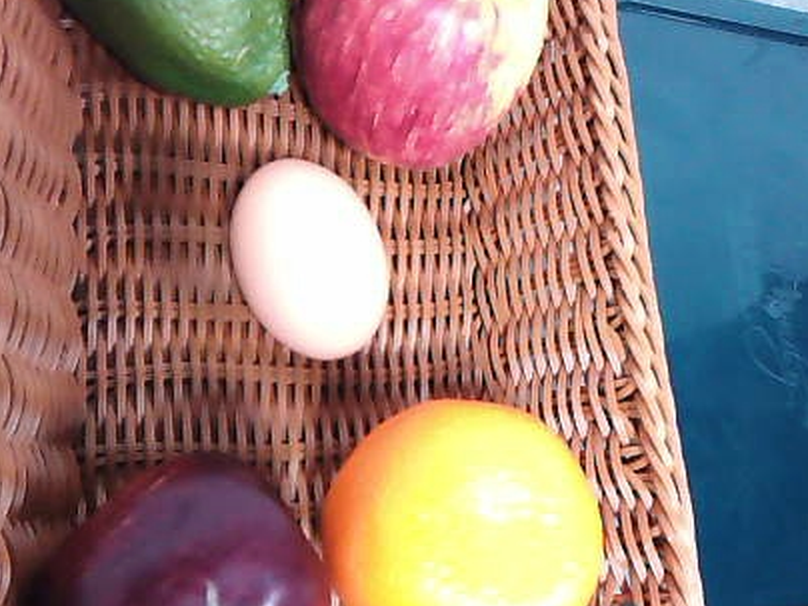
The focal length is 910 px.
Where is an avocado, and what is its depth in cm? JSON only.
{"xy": [173, 7], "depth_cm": 24.5}
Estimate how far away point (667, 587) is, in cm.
26.4
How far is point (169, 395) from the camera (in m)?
0.272
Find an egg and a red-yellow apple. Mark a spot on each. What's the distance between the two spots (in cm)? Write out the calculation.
Egg: at (307, 257), depth ≈ 25.1 cm
Red-yellow apple: at (423, 41), depth ≈ 24.9 cm
Offset in the image plane ≈ 6.7 cm
Depth offset = 25.1 − 24.9 = 0.2 cm
Total distance = √(offset in the image plane² + depth offset²) = √(6.7² + 0.2²) = 6.7 cm
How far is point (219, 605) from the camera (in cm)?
20.2
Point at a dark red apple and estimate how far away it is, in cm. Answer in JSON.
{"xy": [185, 569], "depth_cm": 20.2}
